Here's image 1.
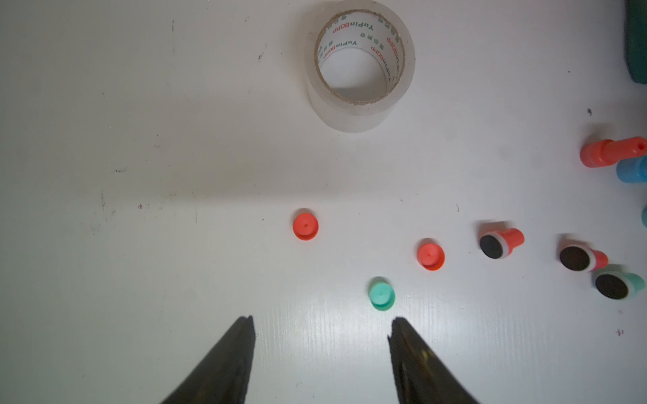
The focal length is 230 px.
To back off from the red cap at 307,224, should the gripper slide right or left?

right

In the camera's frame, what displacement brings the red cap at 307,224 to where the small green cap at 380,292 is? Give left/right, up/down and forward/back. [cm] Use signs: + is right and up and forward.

+7.7, -6.6, +0.0

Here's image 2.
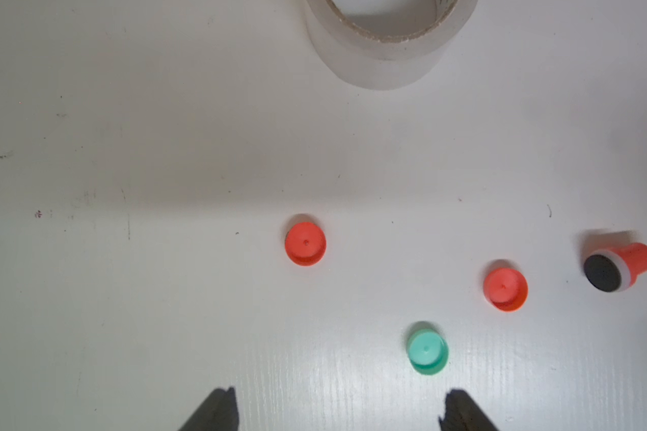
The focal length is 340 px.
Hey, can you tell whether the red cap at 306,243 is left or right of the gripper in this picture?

left

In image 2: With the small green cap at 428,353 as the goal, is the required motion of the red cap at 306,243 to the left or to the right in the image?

right

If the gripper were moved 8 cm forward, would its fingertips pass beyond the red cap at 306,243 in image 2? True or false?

false

